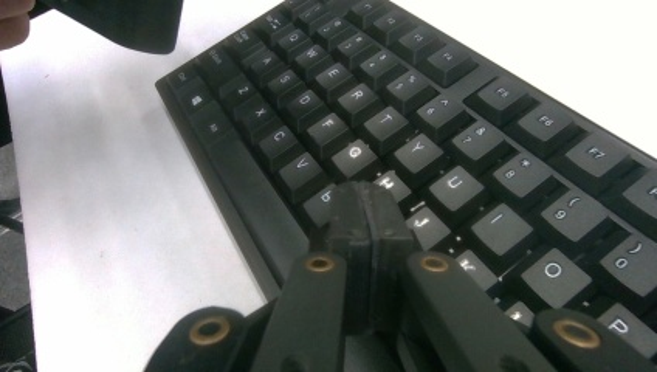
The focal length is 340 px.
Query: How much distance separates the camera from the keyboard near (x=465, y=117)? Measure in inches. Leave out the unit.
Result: 5.0
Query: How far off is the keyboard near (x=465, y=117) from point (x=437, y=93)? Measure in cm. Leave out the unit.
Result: 1.7
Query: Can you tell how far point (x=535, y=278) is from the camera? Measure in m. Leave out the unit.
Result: 0.095
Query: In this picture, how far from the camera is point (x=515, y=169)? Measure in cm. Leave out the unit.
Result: 11.1
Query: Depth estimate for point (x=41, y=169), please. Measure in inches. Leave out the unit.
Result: 7.6
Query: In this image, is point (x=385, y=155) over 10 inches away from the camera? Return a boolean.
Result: False
